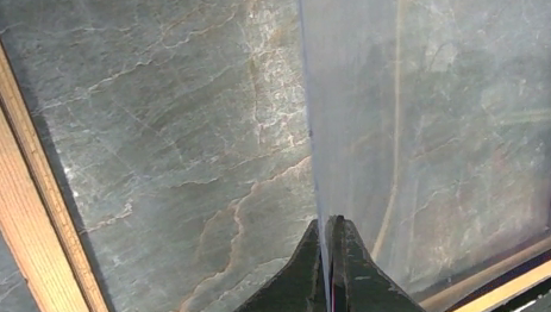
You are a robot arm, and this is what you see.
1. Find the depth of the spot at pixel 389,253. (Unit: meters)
0.312 m
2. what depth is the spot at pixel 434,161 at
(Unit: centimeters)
29.8 cm
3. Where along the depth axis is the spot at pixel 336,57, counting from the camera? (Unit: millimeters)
250 mm
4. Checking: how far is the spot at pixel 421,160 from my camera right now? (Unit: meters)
0.294 m
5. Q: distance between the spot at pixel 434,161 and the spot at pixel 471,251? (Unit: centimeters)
8.8 cm
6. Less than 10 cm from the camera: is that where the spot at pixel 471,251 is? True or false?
false
